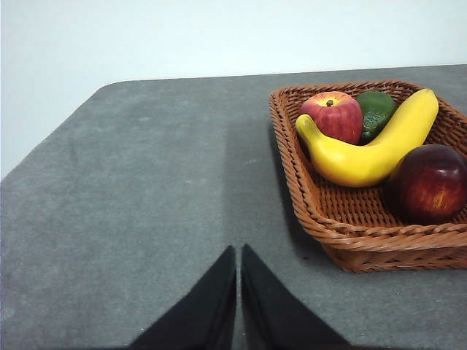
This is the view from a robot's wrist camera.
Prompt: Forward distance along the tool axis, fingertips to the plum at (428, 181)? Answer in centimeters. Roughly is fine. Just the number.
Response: 13

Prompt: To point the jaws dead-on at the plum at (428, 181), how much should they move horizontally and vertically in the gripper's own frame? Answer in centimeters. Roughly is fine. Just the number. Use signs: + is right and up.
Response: +14, -2

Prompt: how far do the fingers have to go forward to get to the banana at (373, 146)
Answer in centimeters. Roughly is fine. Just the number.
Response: 20

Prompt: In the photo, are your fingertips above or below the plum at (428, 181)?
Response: below

